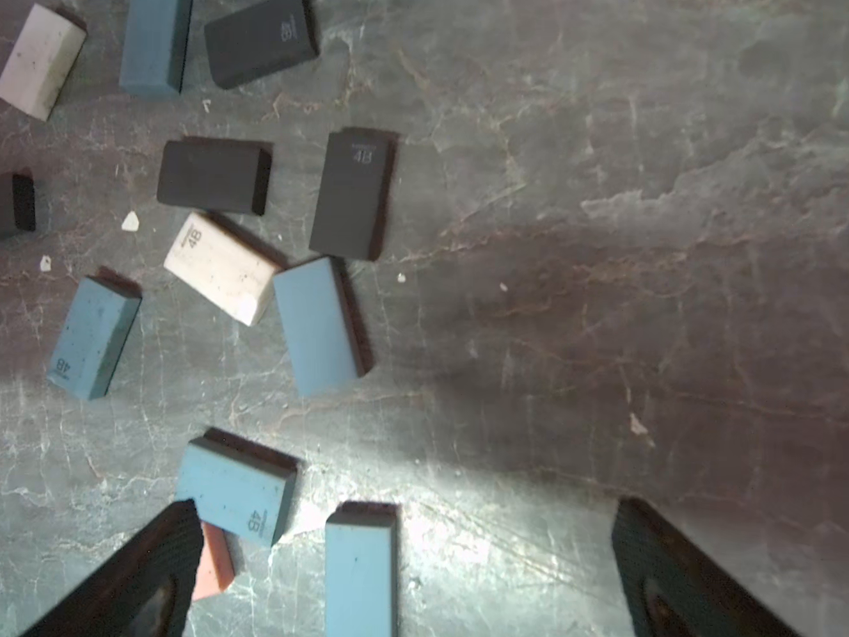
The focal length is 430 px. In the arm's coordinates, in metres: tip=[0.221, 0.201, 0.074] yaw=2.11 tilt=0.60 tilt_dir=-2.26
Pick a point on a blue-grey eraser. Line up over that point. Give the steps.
Blue-grey eraser: pixel (95, 325)
Where the gripper would land: (447, 450)
Offset right in the image: about -0.147 m
Offset up in the image: about 0.041 m
Image right, in the arm's axes = (cos(yaw), sin(yaw)) = (cos(2.11), sin(2.11)) = (-0.513, 0.858)
Image up, in the arm's axes = (-sin(yaw), cos(yaw)) = (-0.858, -0.513)
Move = offset right * image right + offset up * image up = -0.147 * (-0.513, 0.858) + 0.041 * (-0.858, -0.513) = (0.040, -0.147) m
Target = tip + move = (0.221, 0.201) + (0.040, -0.147) = (0.261, 0.054) m
Length of the move = sqrt(0.040^2 + (-0.147)^2) = 0.152 m
Already lined up (within 0.02 m)? 0.152 >= 0.02, so no
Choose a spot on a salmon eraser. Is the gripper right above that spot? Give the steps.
Salmon eraser: pixel (215, 573)
Where the gripper would land: (447, 450)
Offset right in the image: about -0.087 m
Offset up in the image: about -0.046 m
Image right, in the arm's axes = (cos(yaw), sin(yaw)) = (cos(2.11), sin(2.11)) = (-0.513, 0.858)
Image up, in the arm's axes = (-sin(yaw), cos(yaw)) = (-0.858, -0.513)
Move = offset right * image right + offset up * image up = -0.087 * (-0.513, 0.858) + (-0.046) * (-0.858, -0.513) = (0.084, -0.051) m
Target = tip + move = (0.221, 0.201) + (0.084, -0.051) = (0.305, 0.150) m
Length of the move = sqrt(0.084^2 + (-0.051)^2) = 0.098 m
Lined up (within 0.02 m)? 0.098 >= 0.02, so no
